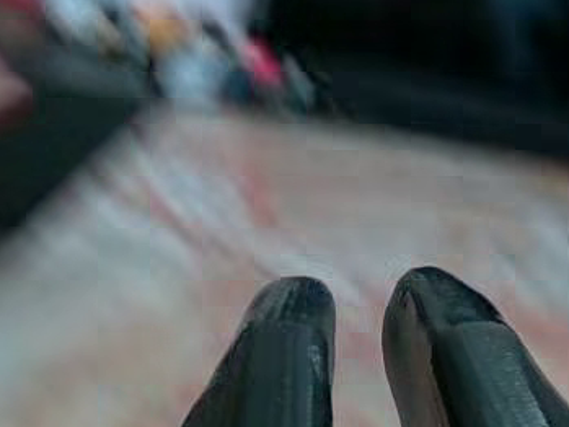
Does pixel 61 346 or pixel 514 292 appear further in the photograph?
pixel 514 292

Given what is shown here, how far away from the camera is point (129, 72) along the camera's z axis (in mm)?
914

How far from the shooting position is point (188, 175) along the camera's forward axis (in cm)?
58.1

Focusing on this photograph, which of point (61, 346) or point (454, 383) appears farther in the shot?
point (61, 346)

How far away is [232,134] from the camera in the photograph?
30.99 inches

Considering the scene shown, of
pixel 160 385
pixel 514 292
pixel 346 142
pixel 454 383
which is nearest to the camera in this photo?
pixel 454 383

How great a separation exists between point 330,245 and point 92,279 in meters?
0.175

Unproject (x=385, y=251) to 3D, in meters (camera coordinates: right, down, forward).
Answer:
(0.077, 0.029, 0.502)

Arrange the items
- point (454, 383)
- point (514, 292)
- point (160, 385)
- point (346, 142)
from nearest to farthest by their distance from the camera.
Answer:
point (454, 383) → point (160, 385) → point (514, 292) → point (346, 142)

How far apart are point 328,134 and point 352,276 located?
0.409 metres

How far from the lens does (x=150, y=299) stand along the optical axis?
0.407m

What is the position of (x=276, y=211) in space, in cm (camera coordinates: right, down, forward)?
(-0.6, -0.2, 53.7)

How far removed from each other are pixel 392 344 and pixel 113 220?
16.27 inches

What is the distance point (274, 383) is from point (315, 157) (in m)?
0.697

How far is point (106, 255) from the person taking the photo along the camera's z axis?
1.459 feet

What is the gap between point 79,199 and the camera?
1.666 ft

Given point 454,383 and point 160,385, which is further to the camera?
point 160,385

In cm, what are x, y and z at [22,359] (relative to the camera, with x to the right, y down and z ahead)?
(-13.7, 7.7, 34.7)

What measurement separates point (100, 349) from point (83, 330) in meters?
0.020

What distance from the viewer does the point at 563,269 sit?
528 mm

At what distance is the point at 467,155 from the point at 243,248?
0.461 metres

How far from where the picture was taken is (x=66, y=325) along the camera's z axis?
14.76 inches

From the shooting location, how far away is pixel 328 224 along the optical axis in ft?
1.739
